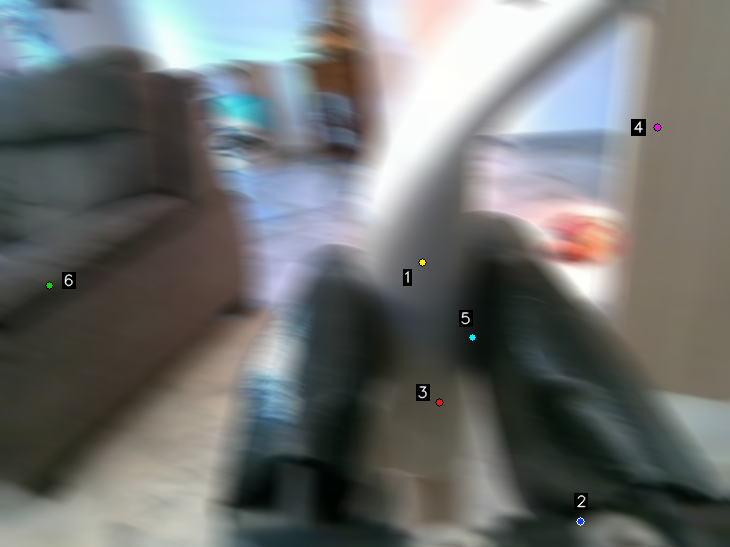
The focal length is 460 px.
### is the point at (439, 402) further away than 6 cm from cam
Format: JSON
{"value": true}

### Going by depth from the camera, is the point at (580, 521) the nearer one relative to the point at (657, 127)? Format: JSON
{"value": true}

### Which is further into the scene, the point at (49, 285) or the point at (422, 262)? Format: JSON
{"value": "point at (49, 285)"}

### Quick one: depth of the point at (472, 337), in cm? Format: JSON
{"value_cm": 8}

